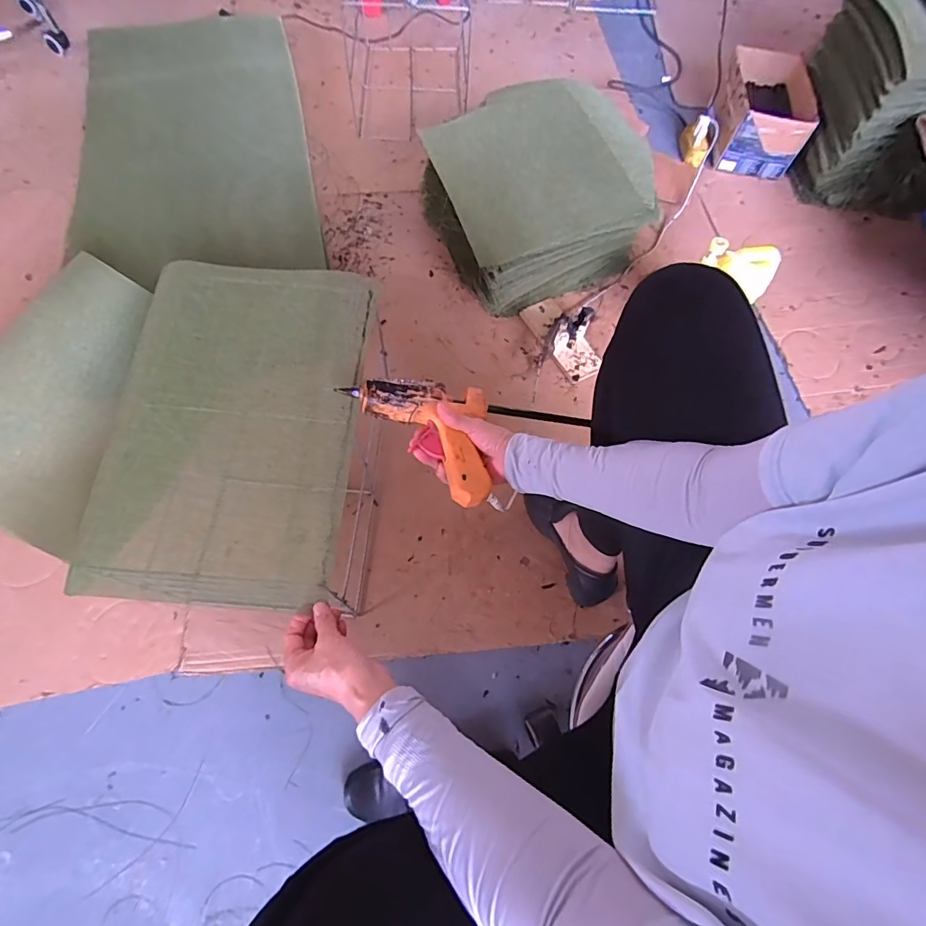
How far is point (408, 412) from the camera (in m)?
0.551
